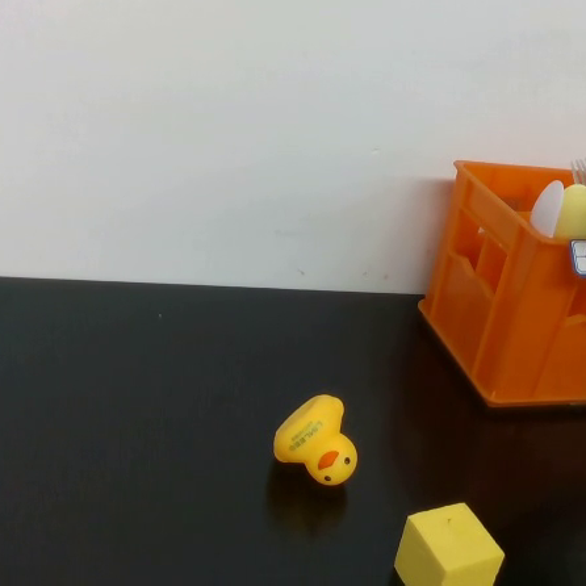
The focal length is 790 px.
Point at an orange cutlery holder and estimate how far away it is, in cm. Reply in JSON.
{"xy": [523, 323], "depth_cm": 53.3}
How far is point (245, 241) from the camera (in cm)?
63.3
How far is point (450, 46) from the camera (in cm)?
59.5
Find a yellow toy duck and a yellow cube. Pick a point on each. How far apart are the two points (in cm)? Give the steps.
Yellow toy duck: pixel (310, 438), depth ≈ 45.0 cm
Yellow cube: pixel (447, 549), depth ≈ 38.8 cm
Difference across the image ≈ 8.2 cm
Depth difference = 45.0 − 38.8 = 6.2 cm
Distance = √(difference across the image² + depth difference²) = √(8.2² + 6.2²) = 10.3 cm
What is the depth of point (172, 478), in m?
0.44
